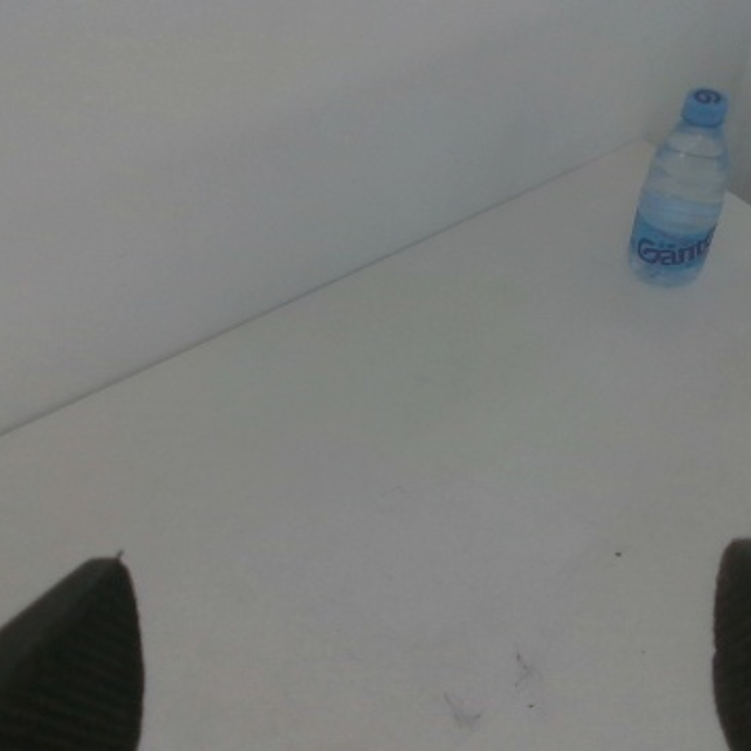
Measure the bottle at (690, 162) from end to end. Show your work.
Physical span ≈ 16.4 cm
Edge pixels: (660, 285), (708, 91)
Span in pixels = √((708 - 660)² + (285 - 91)²) = 200 px
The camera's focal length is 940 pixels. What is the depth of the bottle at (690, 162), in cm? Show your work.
Depth = focal length × physical span / span in pixels = 940 × 16.4 / 200 = 77.1 cm
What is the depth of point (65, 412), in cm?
71.5
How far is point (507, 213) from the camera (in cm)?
85.9
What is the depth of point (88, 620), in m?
0.099
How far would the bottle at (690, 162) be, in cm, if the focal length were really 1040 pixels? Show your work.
Depth = focal length × physical span / span in pixels = 1040 × 16.4 / 200 = 85.3 cm
